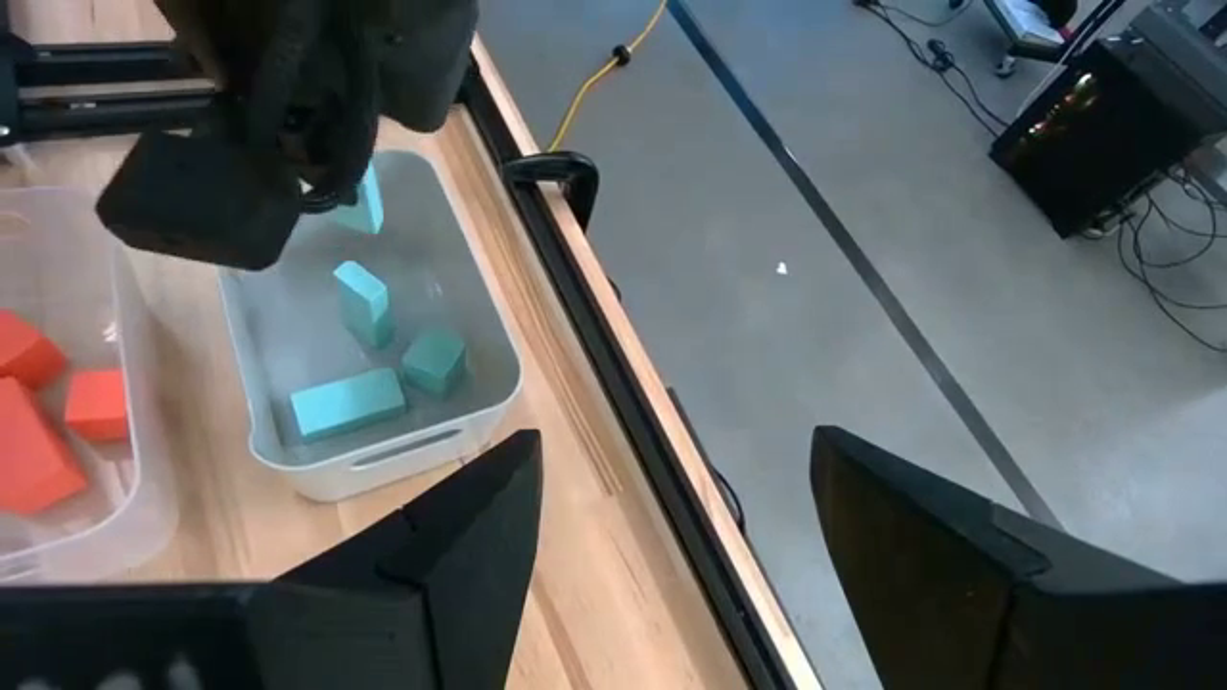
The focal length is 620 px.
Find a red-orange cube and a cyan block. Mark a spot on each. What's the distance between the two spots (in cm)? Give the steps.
Red-orange cube: at (96, 413), depth ≈ 32.1 cm
Cyan block: at (355, 401), depth ≈ 37.8 cm
Difference in the image plane ≈ 11.2 cm
Depth difference = 37.8 - 32.1 = 5.7 cm
Distance = sqrt(difference in the image plane^2 + depth difference^2) = sqrt(11.2^2 + 5.7^2) = 12.6 cm
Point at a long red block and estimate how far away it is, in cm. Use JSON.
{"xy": [41, 470], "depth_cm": 30.2}
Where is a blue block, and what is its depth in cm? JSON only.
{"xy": [365, 290], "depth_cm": 36.6}
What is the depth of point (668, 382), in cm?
150.4
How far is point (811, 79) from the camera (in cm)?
241.0
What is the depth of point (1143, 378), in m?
2.014
